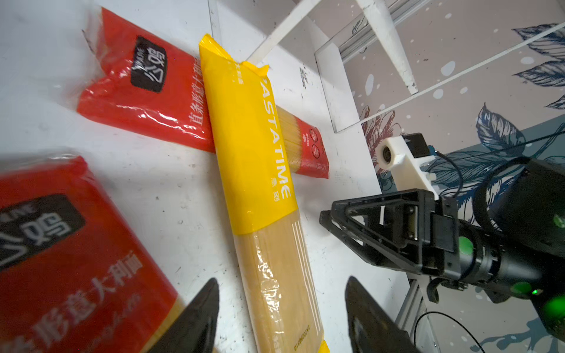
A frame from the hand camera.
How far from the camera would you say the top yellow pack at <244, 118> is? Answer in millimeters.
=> 177
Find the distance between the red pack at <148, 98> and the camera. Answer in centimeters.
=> 14.4
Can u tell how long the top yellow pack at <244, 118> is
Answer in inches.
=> 5.6
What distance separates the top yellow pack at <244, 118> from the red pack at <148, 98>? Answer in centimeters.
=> 7.2
